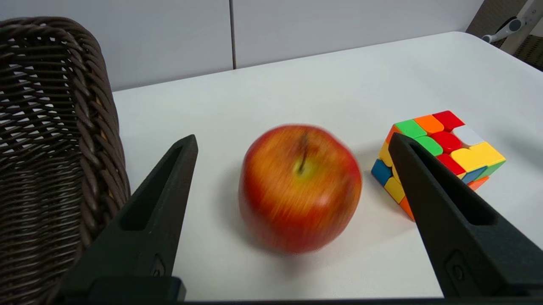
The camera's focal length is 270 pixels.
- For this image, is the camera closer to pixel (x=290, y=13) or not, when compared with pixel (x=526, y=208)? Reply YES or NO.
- NO.
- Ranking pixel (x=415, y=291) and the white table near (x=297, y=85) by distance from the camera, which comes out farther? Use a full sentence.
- Comparing pixel (x=415, y=291) with the white table near (x=297, y=85), the object at greater depth is the white table near (x=297, y=85).
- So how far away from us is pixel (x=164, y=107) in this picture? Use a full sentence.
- Pixel (x=164, y=107) has a depth from the camera of 0.298 m.
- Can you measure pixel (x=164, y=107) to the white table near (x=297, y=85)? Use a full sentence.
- The distance from pixel (x=164, y=107) to the white table near (x=297, y=85) is 0.157 m.
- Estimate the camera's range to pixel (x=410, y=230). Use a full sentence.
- Pixel (x=410, y=230) is at a depth of 0.214 m.
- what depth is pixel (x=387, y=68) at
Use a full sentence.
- Measured from the camera, pixel (x=387, y=68) is 0.374 m away.
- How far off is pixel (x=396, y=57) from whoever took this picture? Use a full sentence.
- Pixel (x=396, y=57) sits 0.397 m from the camera.
